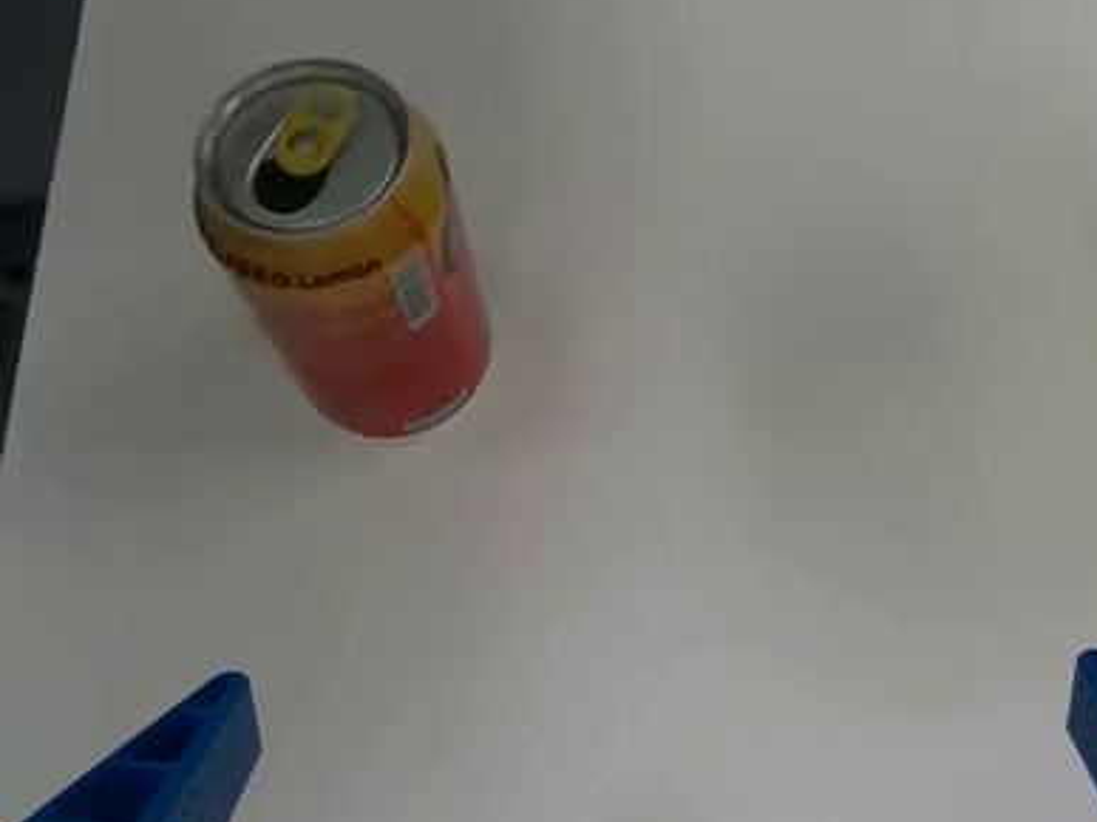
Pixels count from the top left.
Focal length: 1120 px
I'd like to know the width of the can at <338, 248>. (in meters) No need to be exact. Just the number.
Answer:
0.06
Say the depth of the can at <338, 248>. (in meters) No need to be exact. Just the number.
Answer:
0.27
